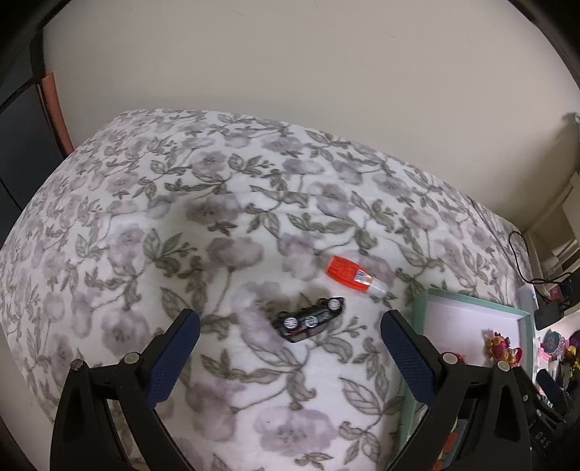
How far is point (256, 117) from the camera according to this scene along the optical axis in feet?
1.419

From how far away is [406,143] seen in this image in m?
0.385

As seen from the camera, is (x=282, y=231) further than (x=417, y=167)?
No

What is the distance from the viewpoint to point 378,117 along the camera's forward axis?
0.366m

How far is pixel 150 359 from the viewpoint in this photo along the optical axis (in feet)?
0.209

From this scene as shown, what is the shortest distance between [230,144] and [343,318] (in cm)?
34.7

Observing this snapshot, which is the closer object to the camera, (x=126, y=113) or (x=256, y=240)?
(x=256, y=240)

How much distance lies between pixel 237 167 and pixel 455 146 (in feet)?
1.468

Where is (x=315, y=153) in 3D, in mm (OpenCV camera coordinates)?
(47, -172, 372)

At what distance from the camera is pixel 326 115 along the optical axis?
0.399 m

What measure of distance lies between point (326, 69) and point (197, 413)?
558 mm

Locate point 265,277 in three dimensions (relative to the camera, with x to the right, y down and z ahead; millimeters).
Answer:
(-25, 31, 241)

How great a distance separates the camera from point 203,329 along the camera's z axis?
0.203m

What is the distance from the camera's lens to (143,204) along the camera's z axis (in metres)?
0.278

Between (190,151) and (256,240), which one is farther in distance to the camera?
(190,151)

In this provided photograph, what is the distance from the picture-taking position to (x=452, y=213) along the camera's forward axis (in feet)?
1.105

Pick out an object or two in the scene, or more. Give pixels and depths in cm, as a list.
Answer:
- white cap (378, 288): 22.9 cm
- black toy car (310, 320): 19.2 cm
- floral bedspread (181, 236): 25.7 cm

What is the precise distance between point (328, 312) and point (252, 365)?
0.090 metres
